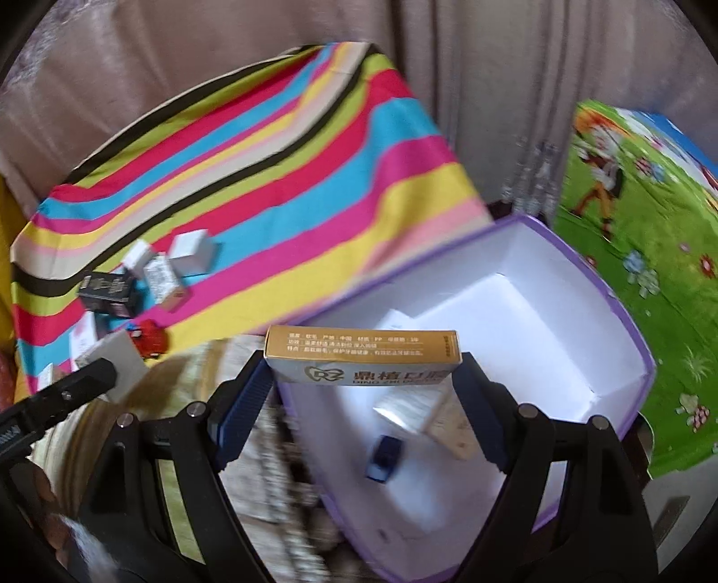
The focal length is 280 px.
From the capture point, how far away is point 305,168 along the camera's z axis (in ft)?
1.18

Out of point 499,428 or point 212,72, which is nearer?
point 499,428

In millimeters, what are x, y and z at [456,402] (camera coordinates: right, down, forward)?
(85, 114, 227)

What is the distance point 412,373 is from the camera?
111mm

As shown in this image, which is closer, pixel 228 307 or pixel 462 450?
pixel 462 450

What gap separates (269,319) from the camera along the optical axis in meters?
0.24

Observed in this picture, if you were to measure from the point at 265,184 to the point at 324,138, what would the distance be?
10.9cm

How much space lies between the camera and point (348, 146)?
33.0 centimetres

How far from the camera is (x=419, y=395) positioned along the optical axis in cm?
19.9

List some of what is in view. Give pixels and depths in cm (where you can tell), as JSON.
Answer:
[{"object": "purple-rimmed box", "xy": [628, 322]}, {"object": "gold-topped carton", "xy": [363, 358], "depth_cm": 10.4}]

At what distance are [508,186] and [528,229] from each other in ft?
2.83

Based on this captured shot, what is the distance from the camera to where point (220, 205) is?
353 mm

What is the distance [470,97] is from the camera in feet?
2.02

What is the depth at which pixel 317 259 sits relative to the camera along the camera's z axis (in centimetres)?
26.9

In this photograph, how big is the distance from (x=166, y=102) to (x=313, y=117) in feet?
1.39

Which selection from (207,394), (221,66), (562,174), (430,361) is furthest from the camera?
(562,174)

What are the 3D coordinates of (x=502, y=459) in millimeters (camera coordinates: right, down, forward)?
(41, 53, 61)

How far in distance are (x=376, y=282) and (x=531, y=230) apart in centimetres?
19.2
